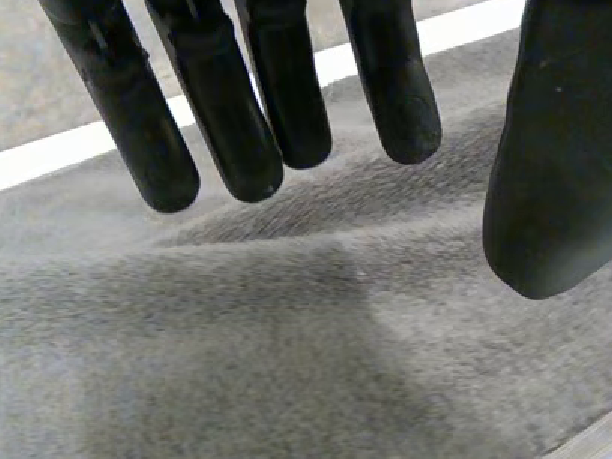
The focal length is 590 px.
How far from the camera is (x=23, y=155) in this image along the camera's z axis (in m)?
0.61

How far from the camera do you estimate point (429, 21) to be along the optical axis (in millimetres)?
728

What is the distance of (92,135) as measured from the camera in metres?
0.61

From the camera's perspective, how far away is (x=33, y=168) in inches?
22.29
